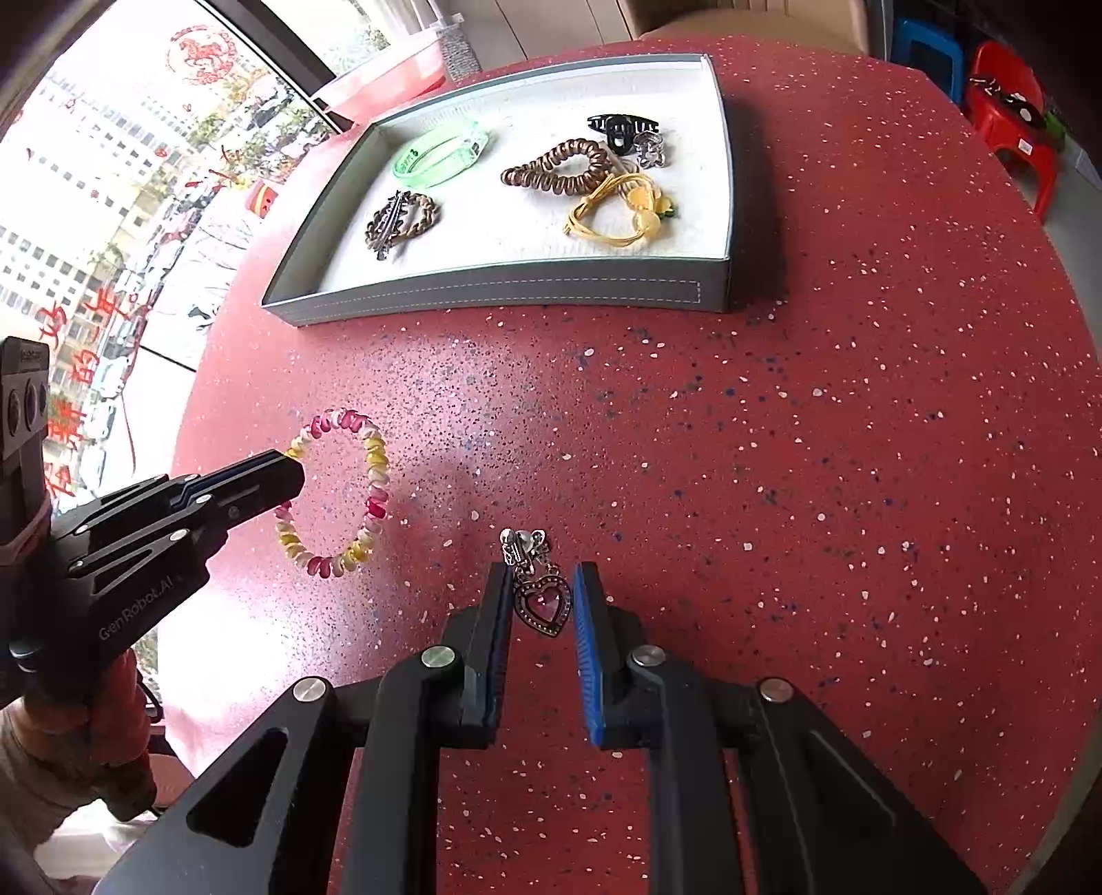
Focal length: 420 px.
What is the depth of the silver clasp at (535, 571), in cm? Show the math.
True size: about 3.4 cm
Endpoints: (526, 530), (551, 638)
Size in the image = sqrt((551 - 526)^2 + (638 - 530)^2) = 111 px
Distance = focal length * true size / size in the image = 420 * 3.4 / 111 = 12.9 cm
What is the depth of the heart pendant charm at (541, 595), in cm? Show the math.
True size: about 3.4 cm
Endpoints: (526, 530), (551, 637)
Size in the image = sqrt((551 - 526)^2 + (637 - 530)^2) = 110 px
Distance = focal length * true size / size in the image = 420 * 3.4 / 110 = 13.0 cm
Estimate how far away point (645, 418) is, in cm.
16.4
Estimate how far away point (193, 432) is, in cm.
30.5
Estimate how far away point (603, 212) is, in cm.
19.1
